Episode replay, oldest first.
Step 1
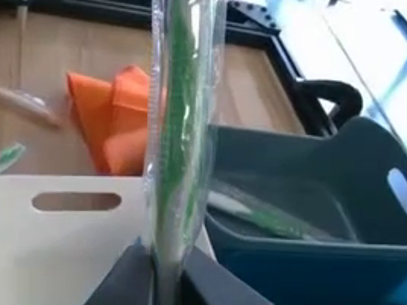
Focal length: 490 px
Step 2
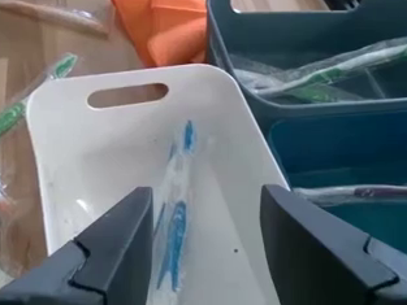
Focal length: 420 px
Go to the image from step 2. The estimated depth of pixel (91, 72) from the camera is 14.9 in.
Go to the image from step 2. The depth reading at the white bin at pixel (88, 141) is 12.2 in.
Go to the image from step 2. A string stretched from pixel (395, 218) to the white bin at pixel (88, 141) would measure 9.6 in.
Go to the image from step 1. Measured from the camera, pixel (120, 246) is 12.9 in away.
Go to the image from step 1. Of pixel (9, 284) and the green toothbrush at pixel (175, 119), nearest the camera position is the green toothbrush at pixel (175, 119).
